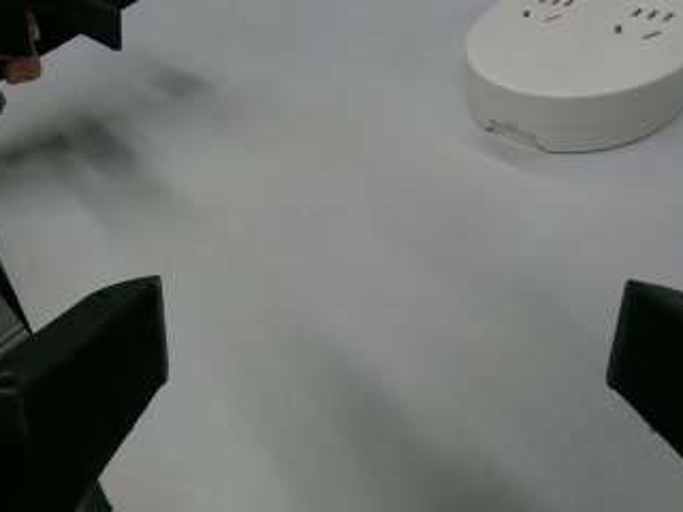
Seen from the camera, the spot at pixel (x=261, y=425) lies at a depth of 0.169m.
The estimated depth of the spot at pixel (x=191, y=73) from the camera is 0.355m.
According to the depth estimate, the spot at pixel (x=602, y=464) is 0.133m from the camera.
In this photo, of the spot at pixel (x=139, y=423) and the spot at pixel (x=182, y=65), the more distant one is the spot at pixel (x=182, y=65).
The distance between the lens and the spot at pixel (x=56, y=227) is 0.281m.
